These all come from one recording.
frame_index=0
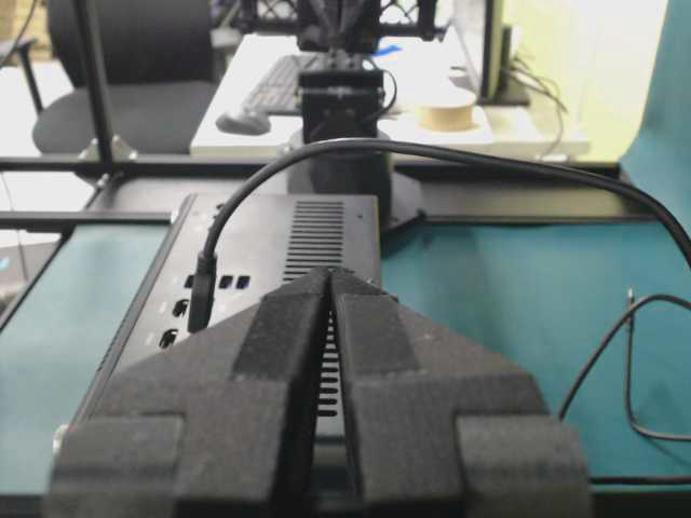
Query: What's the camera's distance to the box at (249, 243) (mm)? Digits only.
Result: 369
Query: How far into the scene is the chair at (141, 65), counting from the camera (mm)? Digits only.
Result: 2087
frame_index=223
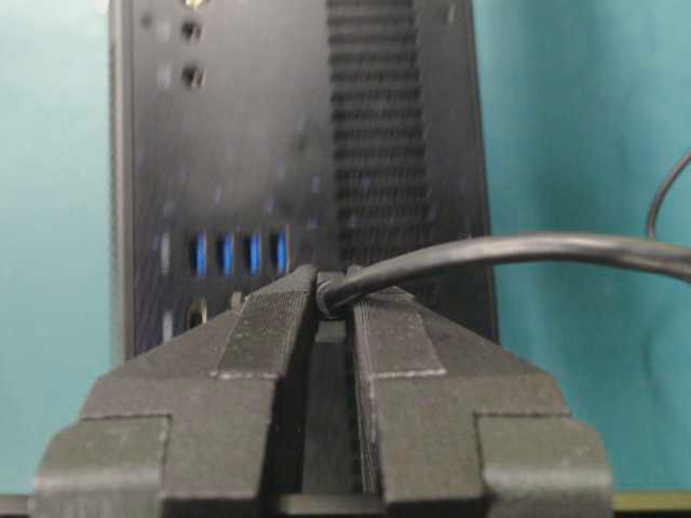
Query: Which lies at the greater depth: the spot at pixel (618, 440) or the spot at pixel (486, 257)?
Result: spot at pixel (618, 440)
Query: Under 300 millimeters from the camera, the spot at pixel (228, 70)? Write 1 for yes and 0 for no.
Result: 1
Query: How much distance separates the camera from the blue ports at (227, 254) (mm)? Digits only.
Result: 212
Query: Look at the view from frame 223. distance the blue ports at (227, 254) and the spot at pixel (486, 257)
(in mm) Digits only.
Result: 111
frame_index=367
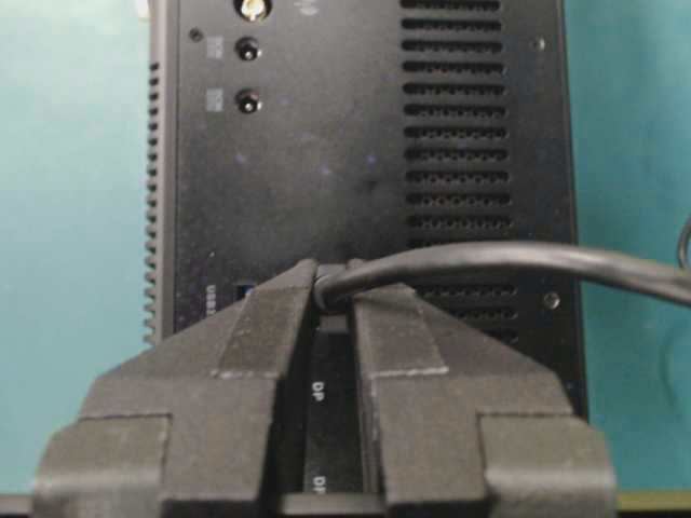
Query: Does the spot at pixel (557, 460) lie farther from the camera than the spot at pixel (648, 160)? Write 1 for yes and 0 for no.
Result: 0
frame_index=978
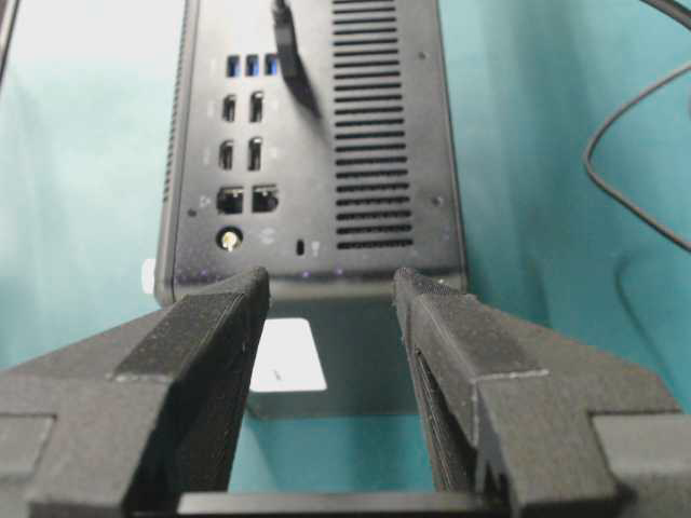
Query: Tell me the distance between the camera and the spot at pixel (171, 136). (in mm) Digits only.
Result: 293
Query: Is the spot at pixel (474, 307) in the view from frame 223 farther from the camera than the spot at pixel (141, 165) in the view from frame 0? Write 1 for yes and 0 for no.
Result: 0
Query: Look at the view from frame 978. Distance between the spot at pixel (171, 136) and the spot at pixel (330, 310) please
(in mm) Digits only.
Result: 100
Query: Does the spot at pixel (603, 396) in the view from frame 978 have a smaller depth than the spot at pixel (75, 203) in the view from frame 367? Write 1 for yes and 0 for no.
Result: 1
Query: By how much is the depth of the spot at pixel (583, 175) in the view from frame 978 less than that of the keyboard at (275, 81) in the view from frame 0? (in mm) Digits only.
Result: 780
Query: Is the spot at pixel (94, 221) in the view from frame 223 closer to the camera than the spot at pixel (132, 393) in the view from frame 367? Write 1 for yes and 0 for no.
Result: 0
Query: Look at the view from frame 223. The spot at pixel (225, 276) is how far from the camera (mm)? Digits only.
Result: 211
